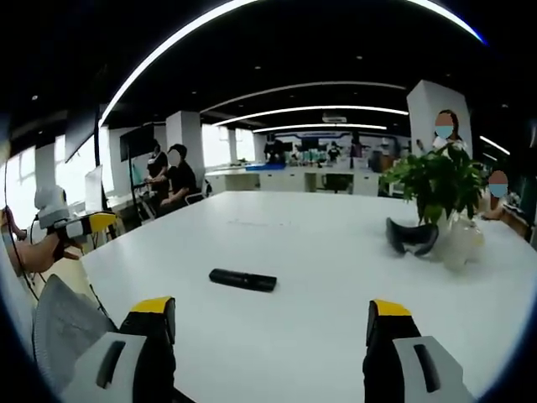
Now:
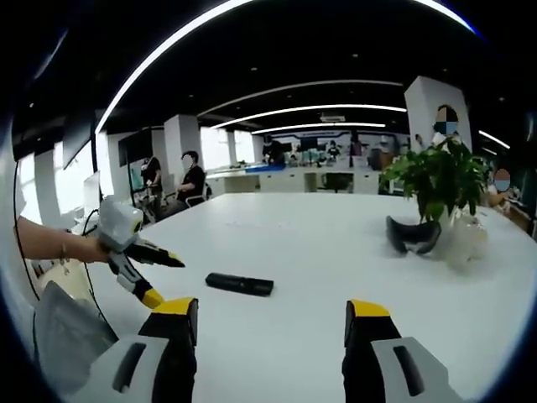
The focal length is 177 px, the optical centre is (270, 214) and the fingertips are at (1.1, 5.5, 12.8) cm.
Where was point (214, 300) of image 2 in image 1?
[218, 295]
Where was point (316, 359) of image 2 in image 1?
[321, 355]
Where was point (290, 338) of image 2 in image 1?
[294, 333]
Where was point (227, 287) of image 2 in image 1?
[231, 283]
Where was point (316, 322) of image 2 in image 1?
[320, 319]
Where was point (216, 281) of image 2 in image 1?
[220, 277]
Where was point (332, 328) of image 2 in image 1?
[336, 326]
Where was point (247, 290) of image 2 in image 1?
[251, 285]
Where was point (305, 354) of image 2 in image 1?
[310, 350]
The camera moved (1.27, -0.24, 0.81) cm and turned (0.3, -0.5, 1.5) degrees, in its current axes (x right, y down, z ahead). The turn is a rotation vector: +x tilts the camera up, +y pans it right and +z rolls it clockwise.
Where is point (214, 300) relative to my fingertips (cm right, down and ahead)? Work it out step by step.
In image 1: (218, 295)
Lens distortion: too large to triangulate
Depth by eye: about 30.9 cm
Right of the camera: about -11.0 cm
Down from the camera: about 16.8 cm
Offset = (right, down, depth) - fingertips = (-11.0, 16.8, 30.9) - (1.1, 5.5, 12.8) = (-12.1, 11.3, 18.1) cm
Would the fingertips close on that exact spot? no
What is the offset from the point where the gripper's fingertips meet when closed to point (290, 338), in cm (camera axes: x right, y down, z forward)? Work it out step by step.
In image 1: (294, 333)
Lens distortion: too large to triangulate
Depth by eye: about 21.7 cm
Right of the camera: about 3.1 cm
Down from the camera: about 18.5 cm
Offset = (right, down, depth) - fingertips = (3.1, 18.5, 21.7) - (1.1, 5.5, 12.8) = (2.0, 13.0, 8.9) cm
Would the fingertips close on that exact spot? no
